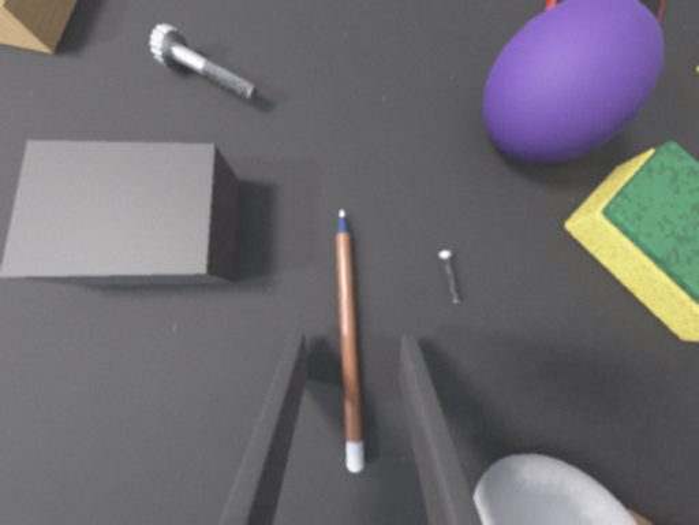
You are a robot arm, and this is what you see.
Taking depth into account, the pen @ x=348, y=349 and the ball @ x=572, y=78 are 14.3 cm apart.
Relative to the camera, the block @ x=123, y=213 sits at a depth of 11.0 cm.
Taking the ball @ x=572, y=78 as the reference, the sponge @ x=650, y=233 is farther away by 2.2 cm.
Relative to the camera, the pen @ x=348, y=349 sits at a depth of 12.9 cm.
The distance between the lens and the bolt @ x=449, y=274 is 14.2 cm.
